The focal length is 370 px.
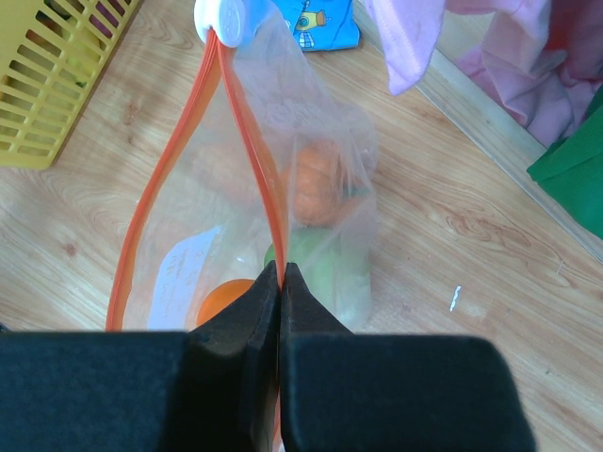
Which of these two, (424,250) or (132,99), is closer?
(424,250)

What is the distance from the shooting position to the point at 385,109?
37.7 centimetres

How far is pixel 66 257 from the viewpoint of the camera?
16.13 inches

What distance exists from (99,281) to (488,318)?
0.41 meters

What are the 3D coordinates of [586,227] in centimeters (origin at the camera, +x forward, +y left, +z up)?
(26.6, -21.1, -0.3)

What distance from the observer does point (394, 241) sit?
0.37 m

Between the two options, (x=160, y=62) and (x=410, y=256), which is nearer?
(x=410, y=256)

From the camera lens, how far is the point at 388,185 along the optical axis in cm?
37.3

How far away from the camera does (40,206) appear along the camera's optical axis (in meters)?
0.42

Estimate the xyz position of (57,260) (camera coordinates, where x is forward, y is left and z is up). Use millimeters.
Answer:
(411, 273, -42)

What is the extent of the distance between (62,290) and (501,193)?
1.573 feet

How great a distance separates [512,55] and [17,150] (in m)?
0.44

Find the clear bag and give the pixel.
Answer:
[329,122]

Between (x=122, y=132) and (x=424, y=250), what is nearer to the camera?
(x=424, y=250)

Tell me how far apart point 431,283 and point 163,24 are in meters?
0.41

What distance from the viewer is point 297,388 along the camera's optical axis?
30 mm

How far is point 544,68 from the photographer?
10.13 inches

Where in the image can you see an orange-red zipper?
[248,141]

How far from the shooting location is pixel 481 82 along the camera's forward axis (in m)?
0.33
